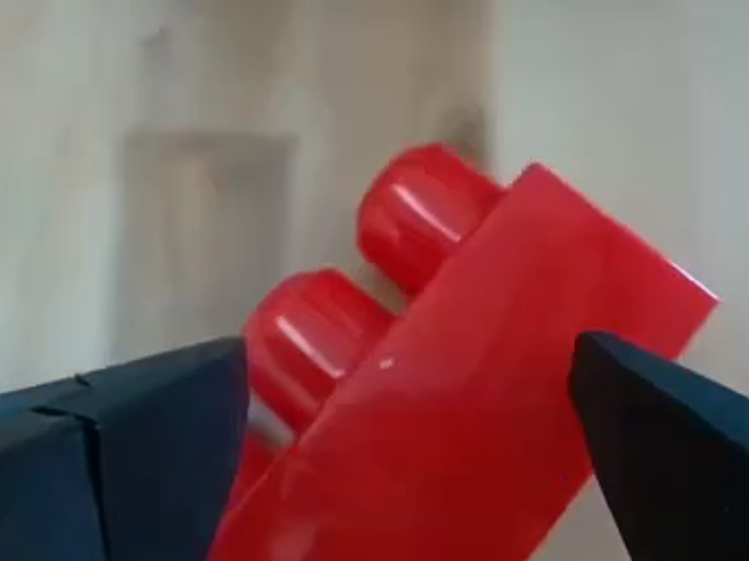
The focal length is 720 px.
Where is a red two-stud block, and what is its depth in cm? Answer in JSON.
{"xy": [383, 531], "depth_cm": 11.0}
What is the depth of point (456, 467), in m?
0.11
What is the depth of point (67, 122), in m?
0.17
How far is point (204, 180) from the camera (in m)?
0.16
